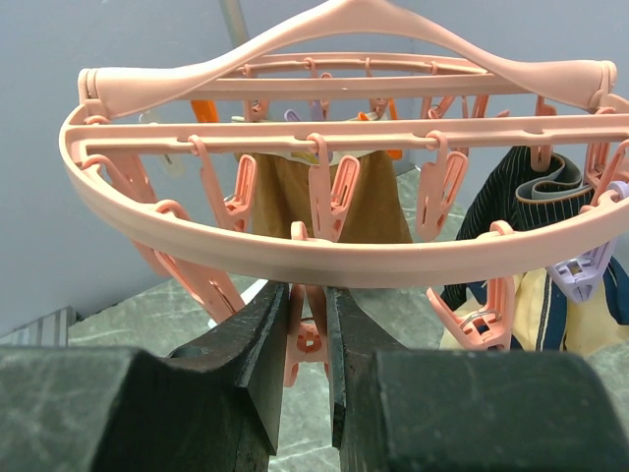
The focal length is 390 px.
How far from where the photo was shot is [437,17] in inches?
22.91

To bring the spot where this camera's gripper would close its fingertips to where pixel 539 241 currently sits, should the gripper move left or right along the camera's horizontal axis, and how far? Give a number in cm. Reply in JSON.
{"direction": "right", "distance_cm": 7.8}

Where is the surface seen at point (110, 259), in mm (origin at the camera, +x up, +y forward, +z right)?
(-43, 659, -364)

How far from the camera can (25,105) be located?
0.481 meters

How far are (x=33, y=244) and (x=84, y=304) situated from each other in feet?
0.498

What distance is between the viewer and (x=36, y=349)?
0.034 meters

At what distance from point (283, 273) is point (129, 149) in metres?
0.111

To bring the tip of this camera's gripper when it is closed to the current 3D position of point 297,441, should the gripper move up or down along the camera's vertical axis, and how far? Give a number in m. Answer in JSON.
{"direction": "down", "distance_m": 0.235}

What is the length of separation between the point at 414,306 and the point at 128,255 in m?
0.490

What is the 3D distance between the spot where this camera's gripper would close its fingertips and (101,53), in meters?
0.497

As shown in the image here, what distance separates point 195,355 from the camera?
72 millimetres

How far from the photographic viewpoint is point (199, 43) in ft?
1.716

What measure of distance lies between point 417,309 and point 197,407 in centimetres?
54.8

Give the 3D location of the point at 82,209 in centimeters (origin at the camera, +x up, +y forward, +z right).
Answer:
(3.7, 58.6, -36.8)

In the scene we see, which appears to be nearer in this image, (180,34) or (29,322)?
(180,34)

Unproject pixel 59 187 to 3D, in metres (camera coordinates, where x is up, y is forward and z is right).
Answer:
(0.068, 0.554, -0.381)

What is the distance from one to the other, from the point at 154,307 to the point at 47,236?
0.195m

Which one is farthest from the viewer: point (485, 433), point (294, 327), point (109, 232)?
point (109, 232)

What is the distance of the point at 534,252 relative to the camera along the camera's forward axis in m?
0.128

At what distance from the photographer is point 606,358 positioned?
1.562ft

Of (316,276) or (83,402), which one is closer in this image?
(83,402)

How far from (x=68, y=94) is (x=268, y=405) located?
55.9cm

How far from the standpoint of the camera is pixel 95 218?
60.4 cm

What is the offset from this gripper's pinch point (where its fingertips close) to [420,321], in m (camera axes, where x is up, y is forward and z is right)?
(-0.106, 0.404, 0.146)

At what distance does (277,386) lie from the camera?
102 millimetres

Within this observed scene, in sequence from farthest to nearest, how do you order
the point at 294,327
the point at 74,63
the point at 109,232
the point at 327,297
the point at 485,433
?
the point at 109,232 → the point at 74,63 → the point at 294,327 → the point at 327,297 → the point at 485,433

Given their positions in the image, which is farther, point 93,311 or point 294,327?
point 93,311
